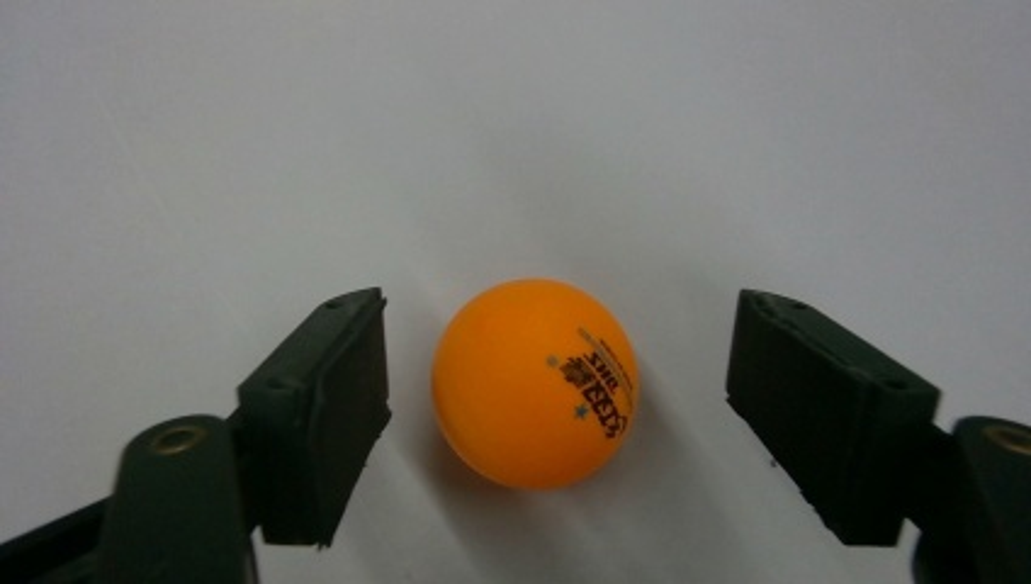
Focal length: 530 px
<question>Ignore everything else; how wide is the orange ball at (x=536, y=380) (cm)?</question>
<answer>3.7 centimeters</answer>
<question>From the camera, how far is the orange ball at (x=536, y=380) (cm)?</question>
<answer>8.5 centimeters</answer>
